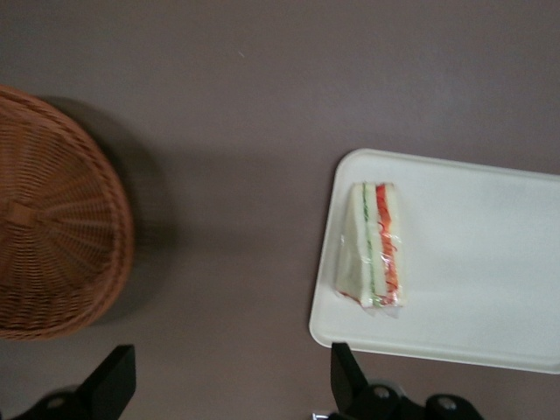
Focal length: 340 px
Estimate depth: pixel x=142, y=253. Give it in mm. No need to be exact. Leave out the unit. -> 432
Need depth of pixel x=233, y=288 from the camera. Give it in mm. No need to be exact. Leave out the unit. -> 444
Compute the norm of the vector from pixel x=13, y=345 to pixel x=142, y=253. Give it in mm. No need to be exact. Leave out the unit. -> 235
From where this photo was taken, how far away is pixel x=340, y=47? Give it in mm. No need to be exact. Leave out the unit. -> 371
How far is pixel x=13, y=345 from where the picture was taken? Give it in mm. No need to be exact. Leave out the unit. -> 467
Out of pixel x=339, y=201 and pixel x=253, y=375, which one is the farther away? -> pixel x=253, y=375
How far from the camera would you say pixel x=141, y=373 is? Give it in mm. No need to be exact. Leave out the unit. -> 478
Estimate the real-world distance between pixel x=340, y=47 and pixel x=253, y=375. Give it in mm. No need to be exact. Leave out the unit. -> 438
